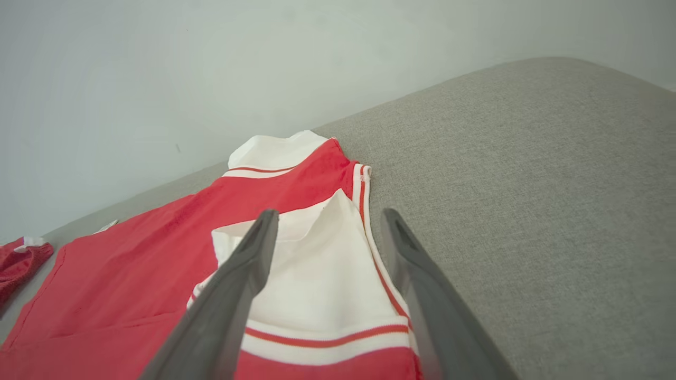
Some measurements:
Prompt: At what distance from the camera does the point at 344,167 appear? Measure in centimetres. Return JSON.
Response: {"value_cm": 23.4}

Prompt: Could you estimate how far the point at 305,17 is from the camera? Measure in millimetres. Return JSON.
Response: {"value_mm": 369}

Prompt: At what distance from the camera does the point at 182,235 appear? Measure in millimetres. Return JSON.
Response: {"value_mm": 260}

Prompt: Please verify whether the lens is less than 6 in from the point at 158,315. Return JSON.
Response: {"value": false}

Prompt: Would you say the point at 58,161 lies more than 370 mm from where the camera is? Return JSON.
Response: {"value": true}

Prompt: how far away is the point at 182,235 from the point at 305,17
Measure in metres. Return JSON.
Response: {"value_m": 0.337}

